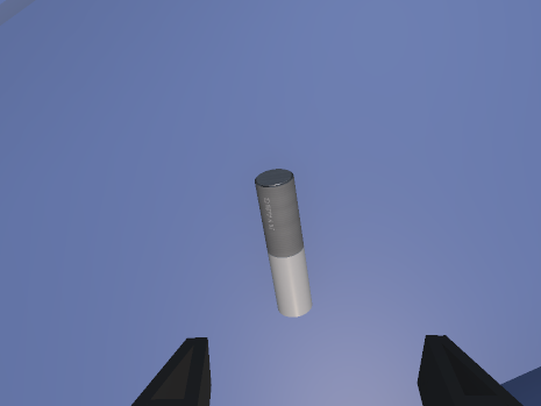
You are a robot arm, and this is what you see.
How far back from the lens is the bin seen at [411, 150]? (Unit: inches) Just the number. 6.2
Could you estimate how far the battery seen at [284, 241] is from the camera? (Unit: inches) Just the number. 6.2
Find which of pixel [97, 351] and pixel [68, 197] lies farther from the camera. pixel [97, 351]
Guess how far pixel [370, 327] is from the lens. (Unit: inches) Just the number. 7.3
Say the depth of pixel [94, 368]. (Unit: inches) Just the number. 7.4
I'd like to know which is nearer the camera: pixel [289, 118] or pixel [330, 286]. pixel [289, 118]
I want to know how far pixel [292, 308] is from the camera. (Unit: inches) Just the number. 6.6
